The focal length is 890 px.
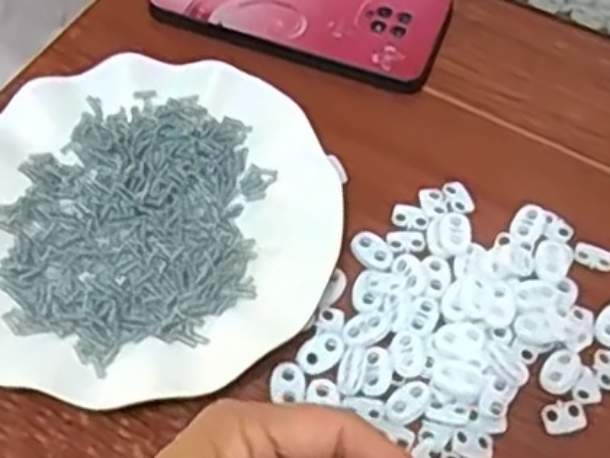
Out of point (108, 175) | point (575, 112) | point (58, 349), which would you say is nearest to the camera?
point (58, 349)

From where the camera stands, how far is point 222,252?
0.42m

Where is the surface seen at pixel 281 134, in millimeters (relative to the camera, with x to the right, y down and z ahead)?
(-12, -48, 449)

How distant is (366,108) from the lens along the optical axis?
1.589ft

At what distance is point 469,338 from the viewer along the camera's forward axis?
398mm

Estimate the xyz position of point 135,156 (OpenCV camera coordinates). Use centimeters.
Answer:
(-8.4, -3.6, 44.4)

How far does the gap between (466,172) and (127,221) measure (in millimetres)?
174

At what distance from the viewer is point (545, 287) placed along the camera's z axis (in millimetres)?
413

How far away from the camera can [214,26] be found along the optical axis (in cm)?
50.2

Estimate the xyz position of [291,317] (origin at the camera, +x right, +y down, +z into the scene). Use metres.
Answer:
(-0.006, 0.039, 0.394)

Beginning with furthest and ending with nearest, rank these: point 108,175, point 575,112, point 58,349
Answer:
point 575,112 > point 108,175 > point 58,349

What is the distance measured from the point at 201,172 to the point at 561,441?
20.9 cm

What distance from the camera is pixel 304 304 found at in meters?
0.40

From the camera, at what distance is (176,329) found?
0.40 m

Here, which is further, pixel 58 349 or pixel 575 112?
pixel 575 112

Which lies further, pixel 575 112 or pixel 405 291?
pixel 575 112

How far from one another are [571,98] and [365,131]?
0.390 ft

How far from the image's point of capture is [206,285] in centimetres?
41.3

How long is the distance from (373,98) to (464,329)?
150 mm

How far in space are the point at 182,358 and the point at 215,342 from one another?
16 mm

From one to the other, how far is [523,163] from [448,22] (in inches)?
4.07

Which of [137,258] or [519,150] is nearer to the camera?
[137,258]

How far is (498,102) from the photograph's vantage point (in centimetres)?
49.0
